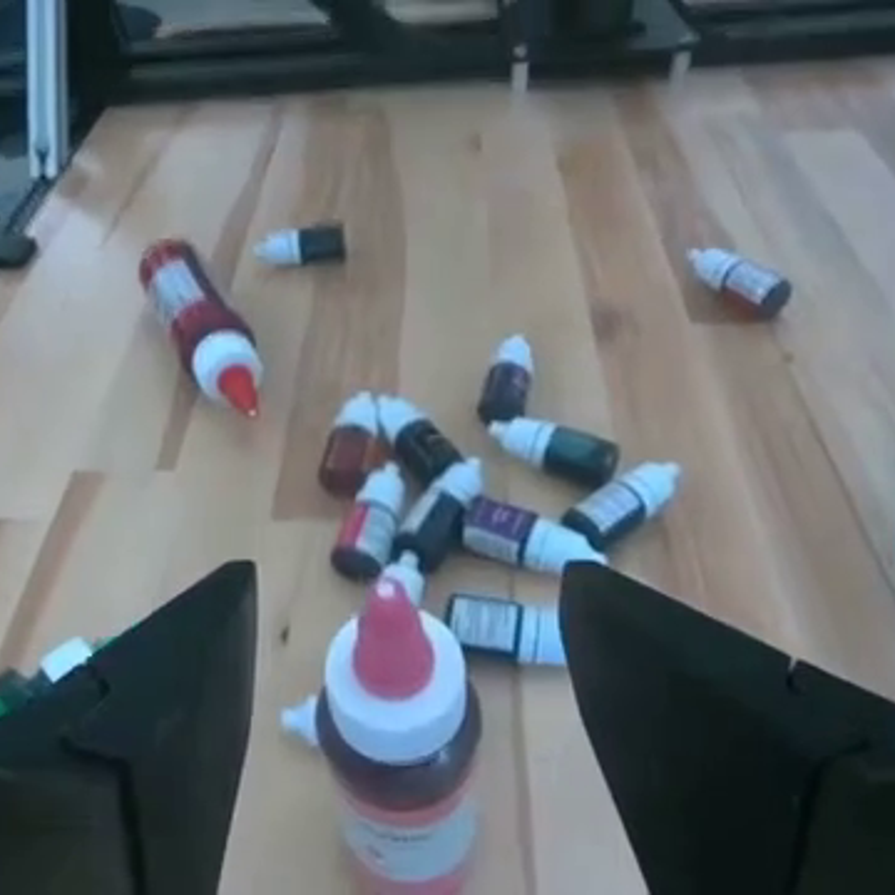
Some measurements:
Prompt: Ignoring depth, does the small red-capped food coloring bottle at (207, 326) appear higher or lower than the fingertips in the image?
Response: higher

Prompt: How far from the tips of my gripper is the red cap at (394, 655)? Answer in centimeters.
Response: 4.0 centimeters

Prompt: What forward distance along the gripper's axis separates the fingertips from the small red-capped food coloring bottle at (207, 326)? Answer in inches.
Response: 9.7 inches

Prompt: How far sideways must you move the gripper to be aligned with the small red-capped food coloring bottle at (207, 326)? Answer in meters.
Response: 0.065 meters left

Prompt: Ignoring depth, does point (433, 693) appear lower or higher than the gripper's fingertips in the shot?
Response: lower

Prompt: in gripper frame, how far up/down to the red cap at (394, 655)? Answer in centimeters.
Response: 2.9 centimeters down

